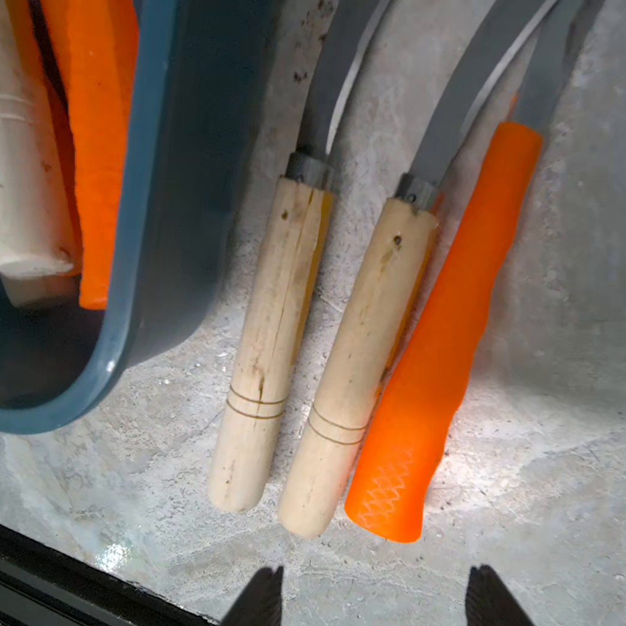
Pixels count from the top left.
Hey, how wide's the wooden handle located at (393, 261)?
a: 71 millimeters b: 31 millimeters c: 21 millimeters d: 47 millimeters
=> c
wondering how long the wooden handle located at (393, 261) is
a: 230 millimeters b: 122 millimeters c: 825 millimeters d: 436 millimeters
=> b
